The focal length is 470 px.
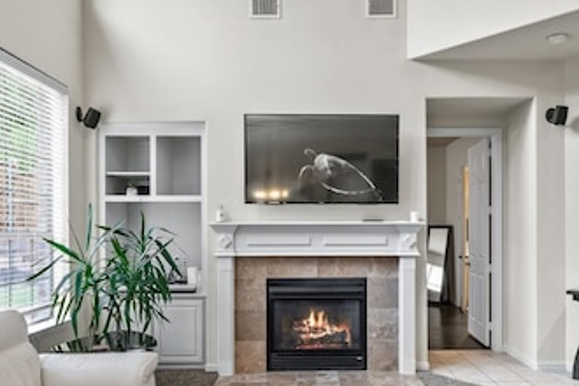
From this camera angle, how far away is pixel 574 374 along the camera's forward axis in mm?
3844

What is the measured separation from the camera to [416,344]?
4.31 m

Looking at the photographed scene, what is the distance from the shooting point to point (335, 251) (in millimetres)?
4341

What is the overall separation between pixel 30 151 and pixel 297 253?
2.30 m

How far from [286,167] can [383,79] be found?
122cm

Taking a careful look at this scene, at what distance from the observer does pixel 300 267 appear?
172 inches

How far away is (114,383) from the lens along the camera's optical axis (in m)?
2.45

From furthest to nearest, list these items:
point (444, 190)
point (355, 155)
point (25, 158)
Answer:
point (444, 190), point (355, 155), point (25, 158)

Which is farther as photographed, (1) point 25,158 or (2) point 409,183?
(2) point 409,183

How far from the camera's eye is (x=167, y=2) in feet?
15.2

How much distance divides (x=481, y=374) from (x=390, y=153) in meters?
2.18

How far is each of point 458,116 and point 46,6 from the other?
391 cm

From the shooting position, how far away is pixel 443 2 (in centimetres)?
419

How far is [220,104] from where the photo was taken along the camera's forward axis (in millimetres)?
4548

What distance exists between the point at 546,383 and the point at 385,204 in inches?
81.6

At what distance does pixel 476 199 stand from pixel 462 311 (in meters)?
2.35

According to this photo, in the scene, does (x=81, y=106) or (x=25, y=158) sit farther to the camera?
(x=81, y=106)

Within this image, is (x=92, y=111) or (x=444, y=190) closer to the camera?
(x=92, y=111)

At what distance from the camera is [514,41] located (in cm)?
395

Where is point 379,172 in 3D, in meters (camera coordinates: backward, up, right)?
(-4.39, 0.17, 0.86)

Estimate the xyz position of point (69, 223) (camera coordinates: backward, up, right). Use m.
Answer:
(-4.26, -0.29, -1.91)

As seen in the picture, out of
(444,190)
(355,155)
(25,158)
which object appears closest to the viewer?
(25,158)

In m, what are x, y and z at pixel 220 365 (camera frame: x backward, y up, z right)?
(-4.23, -1.58, -0.61)
